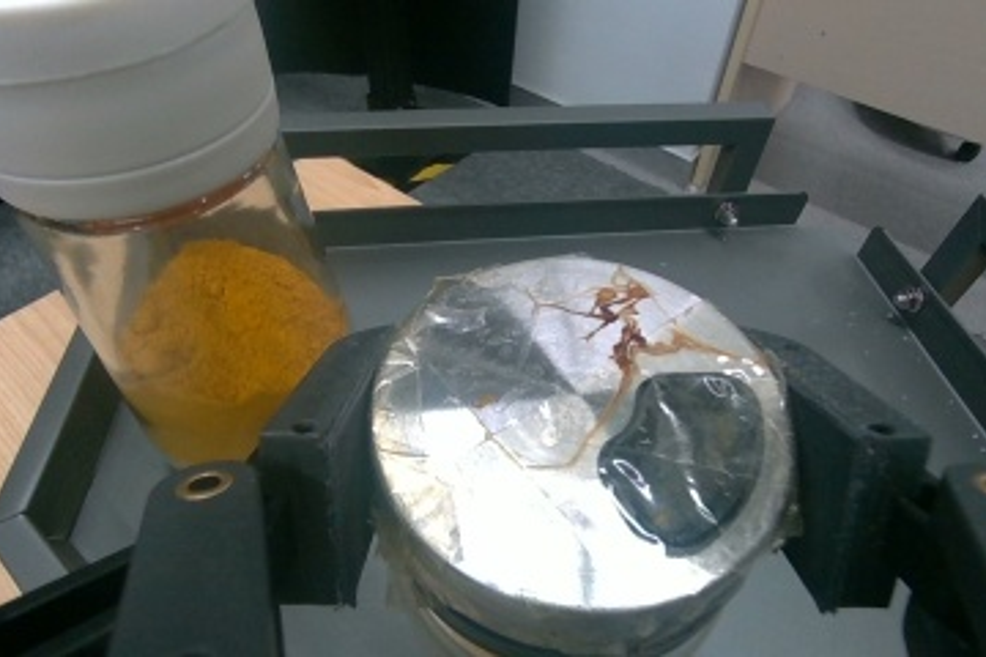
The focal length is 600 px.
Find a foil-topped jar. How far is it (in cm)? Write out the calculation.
Location: (584, 428)
Edge pixels: (376, 455), (792, 455)
Span in the image = 792 - 376 = 416 px
Real span ≈ 5.3 cm
Depth = focal length · real span / span in the image = 600 · 5.3 / 416 = 7.6 cm
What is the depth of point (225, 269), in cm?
11.2
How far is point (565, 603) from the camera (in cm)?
6.4
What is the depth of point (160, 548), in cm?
5.6
